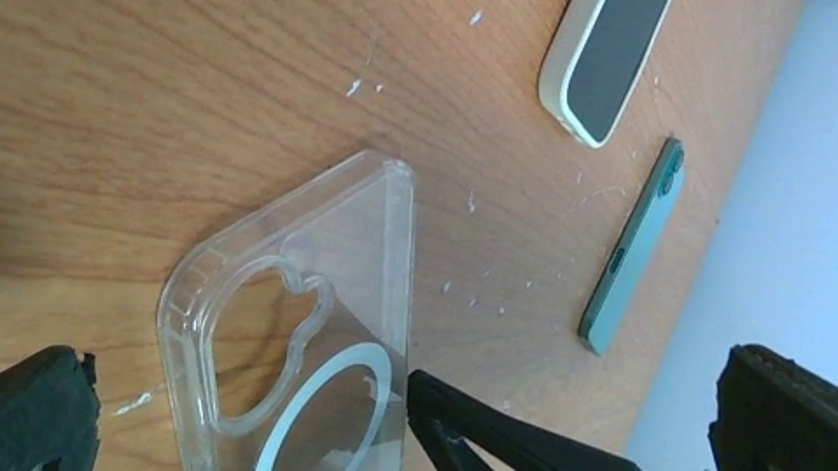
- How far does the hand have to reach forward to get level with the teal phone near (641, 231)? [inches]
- ~11.8 in.
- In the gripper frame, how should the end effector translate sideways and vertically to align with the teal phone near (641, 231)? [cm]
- Right 15.3 cm and down 16.6 cm.
